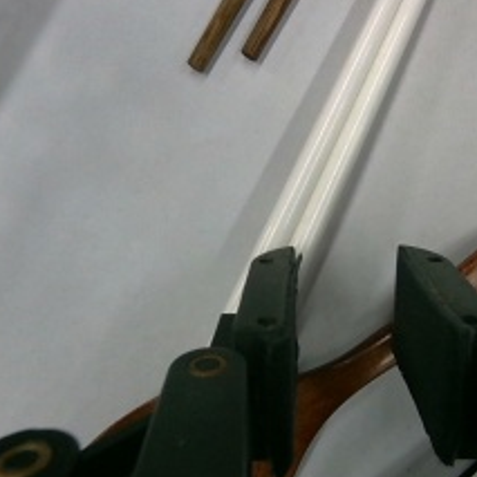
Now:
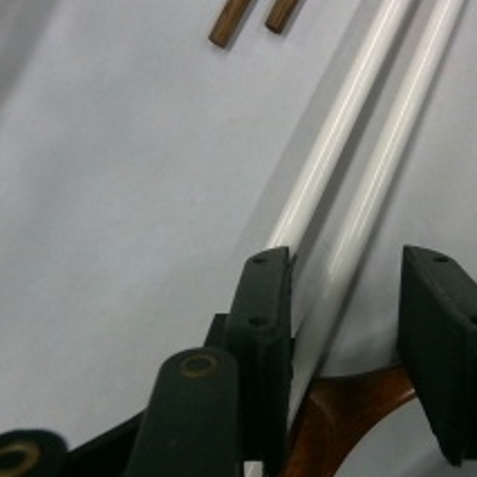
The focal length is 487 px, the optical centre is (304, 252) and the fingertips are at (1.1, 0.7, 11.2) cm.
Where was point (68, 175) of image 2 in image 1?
[47, 189]
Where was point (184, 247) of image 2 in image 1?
[158, 261]
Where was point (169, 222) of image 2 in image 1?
[144, 237]
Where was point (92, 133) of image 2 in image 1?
[73, 149]
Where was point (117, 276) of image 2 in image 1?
[91, 287]
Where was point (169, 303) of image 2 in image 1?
[141, 315]
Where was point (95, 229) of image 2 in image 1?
[71, 241]
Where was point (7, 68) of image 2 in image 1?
out of view
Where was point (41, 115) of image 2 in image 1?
[23, 130]
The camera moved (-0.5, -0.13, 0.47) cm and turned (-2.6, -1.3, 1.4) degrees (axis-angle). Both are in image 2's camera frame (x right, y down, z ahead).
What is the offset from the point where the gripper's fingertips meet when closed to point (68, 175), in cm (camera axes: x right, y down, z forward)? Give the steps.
Same point in image 1: (47, 189)
Lens distortion: small
Corrected for the turn = (47, 189) rotated by (2.6, 1.3, -1.4) degrees = (58, 173)
Shift in x = 58 - 68 = -10 px
Pixels from centre = 58 - 304 = -246 px
Depth = (focal length * move right - pixels from centre * move ahead) / shift = (487 * (-0.5) - (-246) * 0.47) / (-10) = (-243.5 - (-115.62)) / (-10) = -127.88 / (-10) = 12.8 cm
Right of the camera = (x - centre x) * depth / focal length = (68 - 304) * 12.8 / 487 = -6.2 cm
Down from the camera = (y - centre y) * depth / focal length = (175 - 252) * 12.8 / 487 = -2.0 cm
Offset = (right, down, depth) - fingertips = (-6.2, -2.0, 12.8) - (1.1, 0.7, 11.2) = (-7.3, -2.7, 1.6) cm
Between the fingers? no
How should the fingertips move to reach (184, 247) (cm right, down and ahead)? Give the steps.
Same point in image 1: (158, 261)
Lens distortion: small, but the shift is too small to rely on once the turn is undone
Estimated depth ≈ 11.9 cm
Right of the camera = (x - centre x) * depth / focal length = (184 - 304) * 11.9 / 487 = -2.9 cm
Down from the camera = (y - centre y) * depth / focal length = (247 - 252) * 11.9 / 487 = -0.1 cm
Offset = (right, down, depth) - fingertips = (-2.9, -0.1, 11.9) - (1.1, 0.7, 11.2) = (-4.0, -0.8, 0.7) cm
Between the fingers? maybe
